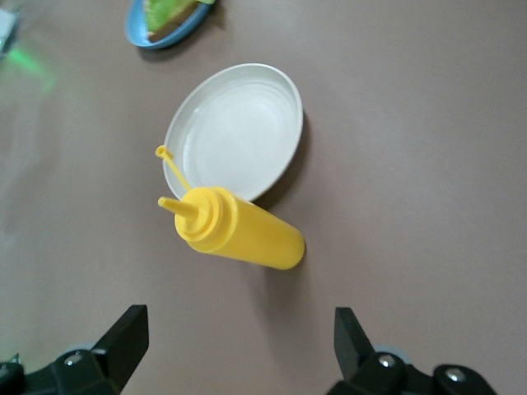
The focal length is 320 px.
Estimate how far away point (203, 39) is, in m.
0.510
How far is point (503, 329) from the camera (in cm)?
24.1
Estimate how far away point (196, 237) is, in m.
0.210
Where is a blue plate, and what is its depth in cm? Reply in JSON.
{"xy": [136, 30], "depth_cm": 57.3}
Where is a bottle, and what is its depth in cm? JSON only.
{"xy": [220, 224], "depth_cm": 20.8}
